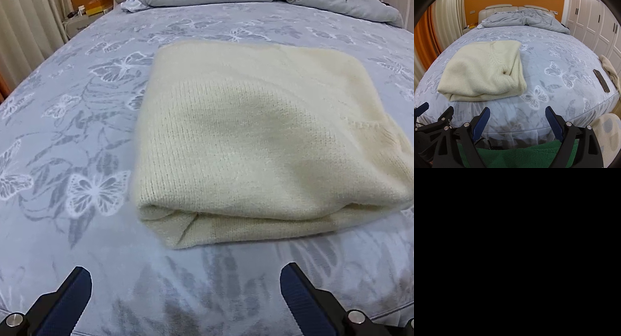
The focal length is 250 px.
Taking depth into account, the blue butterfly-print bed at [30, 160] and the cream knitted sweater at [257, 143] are 11 inches apart.
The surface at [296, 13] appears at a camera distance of 30 inches.
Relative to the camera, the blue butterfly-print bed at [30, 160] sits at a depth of 10 inches.
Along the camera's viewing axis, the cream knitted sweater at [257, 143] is 6 inches out.
